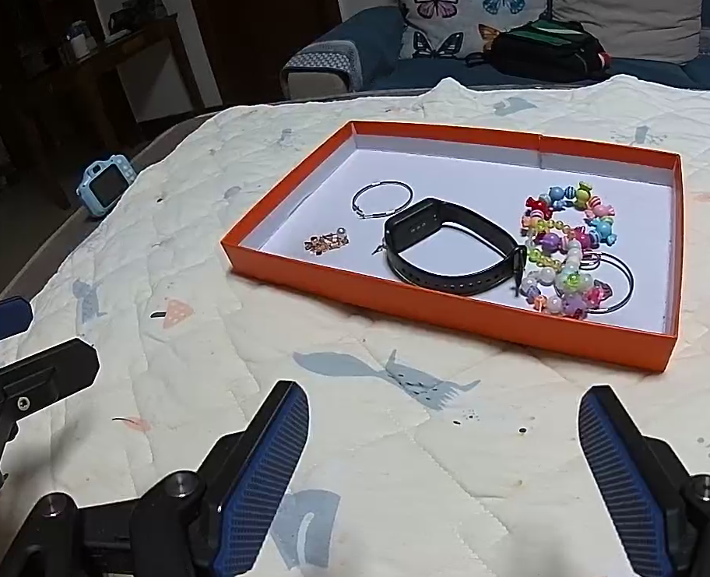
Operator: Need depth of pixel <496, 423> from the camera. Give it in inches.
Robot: 8.6
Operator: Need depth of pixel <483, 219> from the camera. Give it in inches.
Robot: 12.0
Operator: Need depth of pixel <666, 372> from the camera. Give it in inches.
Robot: 8.1
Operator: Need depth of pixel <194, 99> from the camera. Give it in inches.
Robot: 105.3
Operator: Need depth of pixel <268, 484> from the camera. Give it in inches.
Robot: 3.6
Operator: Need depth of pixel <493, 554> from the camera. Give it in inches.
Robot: 6.7
